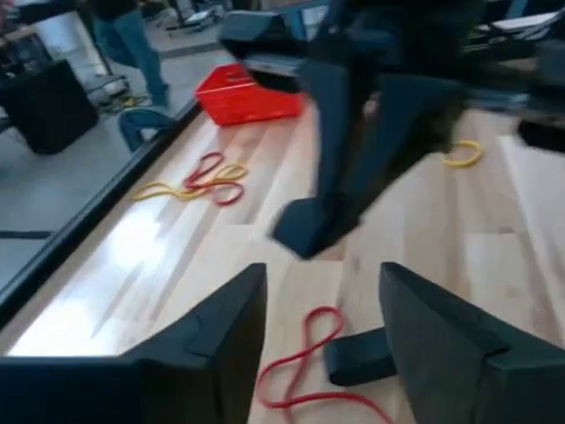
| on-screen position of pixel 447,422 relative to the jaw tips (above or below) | below |
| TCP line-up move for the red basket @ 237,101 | left 8.7 centimeters, up 2.4 centimeters |
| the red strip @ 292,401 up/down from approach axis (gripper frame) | down 11.6 centimeters |
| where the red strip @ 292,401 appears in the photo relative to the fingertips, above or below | below |
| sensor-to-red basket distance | 50.9 centimeters |
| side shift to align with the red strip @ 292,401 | left 1.1 centimeters |
